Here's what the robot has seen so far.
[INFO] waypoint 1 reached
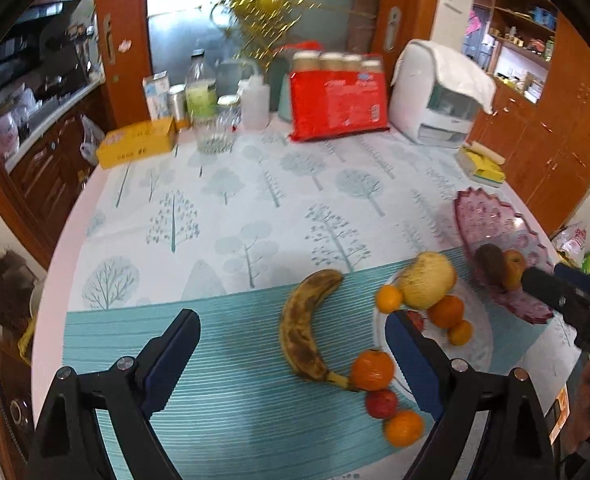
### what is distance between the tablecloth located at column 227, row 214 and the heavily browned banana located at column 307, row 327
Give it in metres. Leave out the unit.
0.211

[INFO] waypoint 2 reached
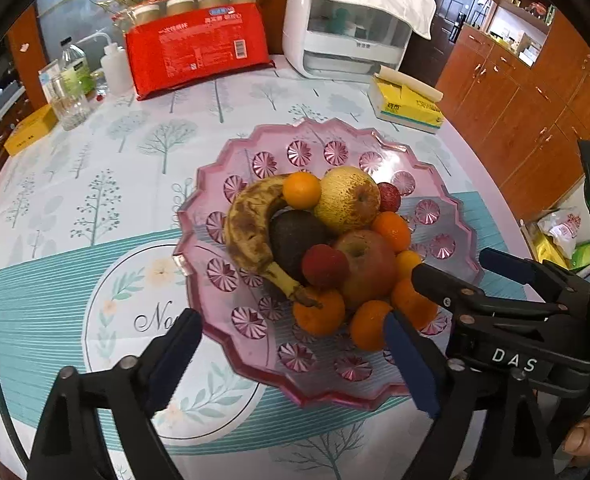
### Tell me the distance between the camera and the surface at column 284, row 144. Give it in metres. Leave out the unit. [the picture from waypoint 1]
0.509

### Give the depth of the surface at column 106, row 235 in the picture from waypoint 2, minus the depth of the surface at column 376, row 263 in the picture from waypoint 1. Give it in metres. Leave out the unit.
-0.097

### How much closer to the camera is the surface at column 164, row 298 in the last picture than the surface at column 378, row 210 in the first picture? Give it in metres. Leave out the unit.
0.188

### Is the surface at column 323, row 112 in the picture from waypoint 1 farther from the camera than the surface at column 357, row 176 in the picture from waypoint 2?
Yes.

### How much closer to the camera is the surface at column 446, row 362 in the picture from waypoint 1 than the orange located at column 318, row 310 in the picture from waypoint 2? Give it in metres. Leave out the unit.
0.104

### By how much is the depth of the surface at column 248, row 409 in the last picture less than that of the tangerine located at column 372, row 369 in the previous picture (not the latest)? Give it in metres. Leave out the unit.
0.030

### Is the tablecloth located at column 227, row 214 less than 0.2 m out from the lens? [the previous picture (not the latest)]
No.

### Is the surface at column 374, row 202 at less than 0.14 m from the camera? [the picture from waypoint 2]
No.

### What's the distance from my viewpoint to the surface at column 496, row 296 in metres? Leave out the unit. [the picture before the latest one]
0.231

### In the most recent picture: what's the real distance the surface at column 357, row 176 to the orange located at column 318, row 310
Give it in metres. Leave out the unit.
0.123

